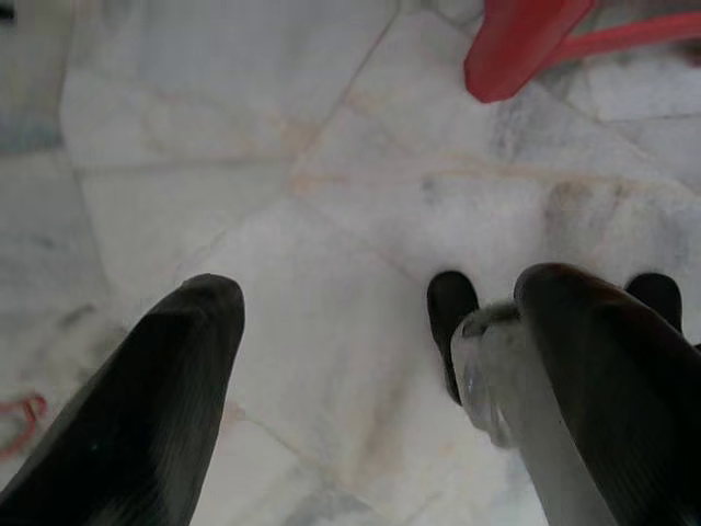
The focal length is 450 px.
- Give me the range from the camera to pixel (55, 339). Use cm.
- 67.7 cm
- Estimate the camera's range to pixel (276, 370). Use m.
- 0.650 m
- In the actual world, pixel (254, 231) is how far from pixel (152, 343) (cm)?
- 58.6 cm
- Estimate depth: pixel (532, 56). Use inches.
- 18.4 in
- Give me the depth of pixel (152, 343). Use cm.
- 6.6 cm
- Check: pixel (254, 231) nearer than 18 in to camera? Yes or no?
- no
